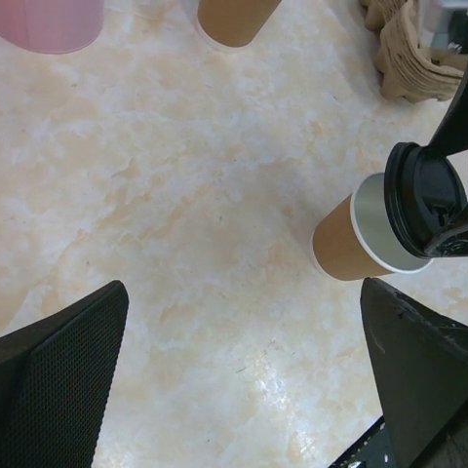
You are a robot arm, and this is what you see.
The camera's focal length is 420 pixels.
Lining my fingers up with the lid at pixel column 424, row 195 takes a sideways move of thirteen centimetres right.
Relative to my fingers, the cup at pixel column 52, row 26 is on my left.
The distance between the lens and the lid at pixel column 424, row 195 is thirty centimetres.
